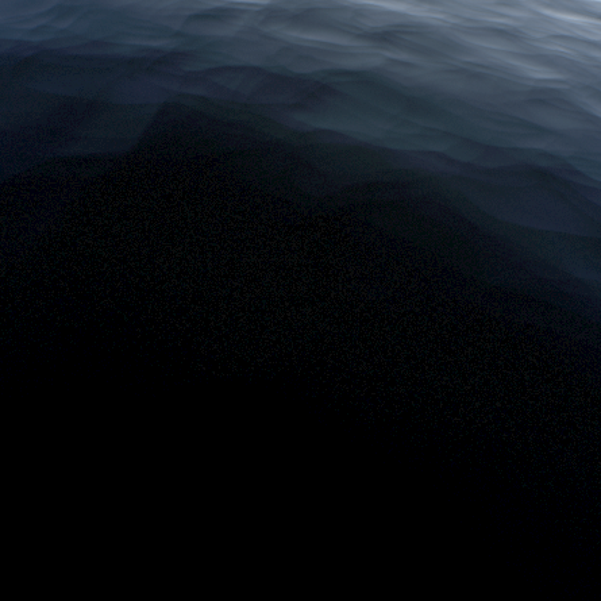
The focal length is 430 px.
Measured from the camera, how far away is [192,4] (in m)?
25.7

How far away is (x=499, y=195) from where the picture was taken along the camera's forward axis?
720 inches

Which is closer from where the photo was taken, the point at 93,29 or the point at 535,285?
the point at 535,285

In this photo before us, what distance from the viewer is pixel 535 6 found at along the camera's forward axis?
3975 cm

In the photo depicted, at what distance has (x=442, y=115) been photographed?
869 inches

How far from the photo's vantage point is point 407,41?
2816 centimetres

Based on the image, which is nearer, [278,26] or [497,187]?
[497,187]

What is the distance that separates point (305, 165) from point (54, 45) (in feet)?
46.7

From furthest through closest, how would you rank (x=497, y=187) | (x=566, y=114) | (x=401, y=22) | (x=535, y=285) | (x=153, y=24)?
1. (x=401, y=22)
2. (x=566, y=114)
3. (x=153, y=24)
4. (x=497, y=187)
5. (x=535, y=285)

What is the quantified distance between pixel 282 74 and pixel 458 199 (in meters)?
11.2

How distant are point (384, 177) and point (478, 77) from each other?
14.2 metres

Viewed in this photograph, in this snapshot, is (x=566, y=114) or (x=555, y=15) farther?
(x=555, y=15)

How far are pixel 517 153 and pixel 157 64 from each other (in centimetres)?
1779

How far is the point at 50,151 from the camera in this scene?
14451 millimetres

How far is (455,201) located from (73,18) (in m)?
22.0

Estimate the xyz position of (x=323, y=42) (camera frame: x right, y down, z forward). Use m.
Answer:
(1.33, -15.70, 25.54)

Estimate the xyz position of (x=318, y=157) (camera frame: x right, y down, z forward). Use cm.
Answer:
(66, -589, 1743)

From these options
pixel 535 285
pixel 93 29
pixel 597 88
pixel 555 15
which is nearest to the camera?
pixel 535 285

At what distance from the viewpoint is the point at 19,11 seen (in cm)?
2098

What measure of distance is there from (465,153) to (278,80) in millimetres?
9682

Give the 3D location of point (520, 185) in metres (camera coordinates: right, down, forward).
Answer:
(9.31, -4.98, 19.10)

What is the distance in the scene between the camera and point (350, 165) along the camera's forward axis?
17.5m

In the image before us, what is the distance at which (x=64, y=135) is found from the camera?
49.8ft
